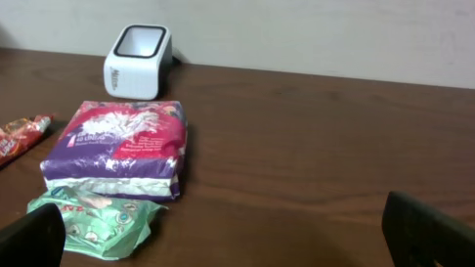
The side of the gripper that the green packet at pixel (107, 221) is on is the left.
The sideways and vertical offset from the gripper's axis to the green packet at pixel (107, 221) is 88 millimetres to the left and 115 millimetres down.
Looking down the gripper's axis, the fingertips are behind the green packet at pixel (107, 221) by 122 millimetres.
